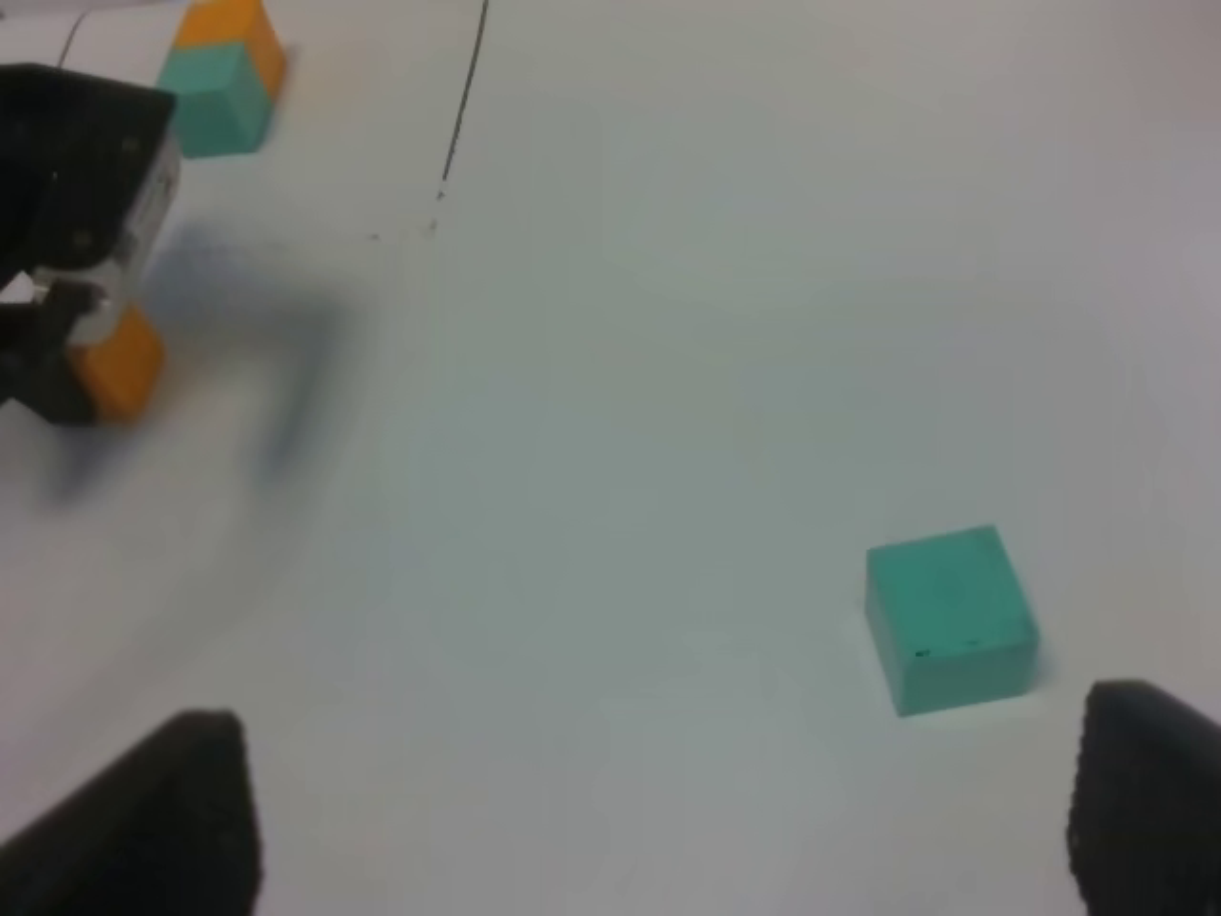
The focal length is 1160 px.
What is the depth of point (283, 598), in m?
0.426
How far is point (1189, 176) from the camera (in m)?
0.499
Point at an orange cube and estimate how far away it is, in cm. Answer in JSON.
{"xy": [121, 365], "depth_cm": 48.7}
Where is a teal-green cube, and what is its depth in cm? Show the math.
Position in the image: (949, 619)
Endpoints: (935, 537), (969, 705)
Span in pixels = sqrt((969 - 935)^2 + (705 - 537)^2) = 171 px
Real span ≈ 5.3 cm
Distance from the camera = focal length * real span / span in pixels = 1160 * 5.3 / 171 = 36.0 cm
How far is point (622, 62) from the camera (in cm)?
61.0
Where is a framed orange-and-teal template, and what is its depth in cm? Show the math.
Position in the image: (220, 79)
Endpoints: (157, 80), (283, 80)
Span in pixels = 283 - 157 = 126 px
Real span ≈ 6.9 cm
Distance from the camera = focal length * real span / span in pixels = 1160 * 6.9 / 126 = 63.5 cm
